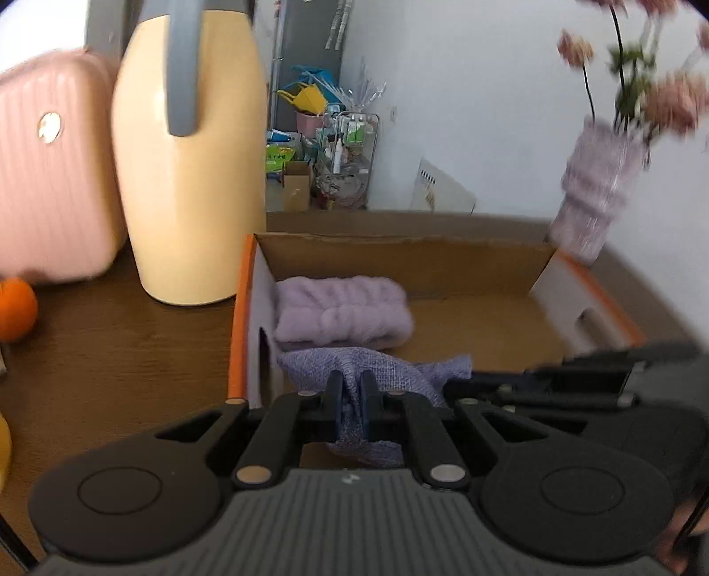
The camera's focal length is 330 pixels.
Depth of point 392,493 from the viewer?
approx. 5.2 cm

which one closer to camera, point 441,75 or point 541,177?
point 541,177

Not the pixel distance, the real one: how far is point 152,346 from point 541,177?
approx. 97.7 cm

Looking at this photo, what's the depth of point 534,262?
approx. 34.3 cm

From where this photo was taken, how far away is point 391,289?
approx. 27.3 cm

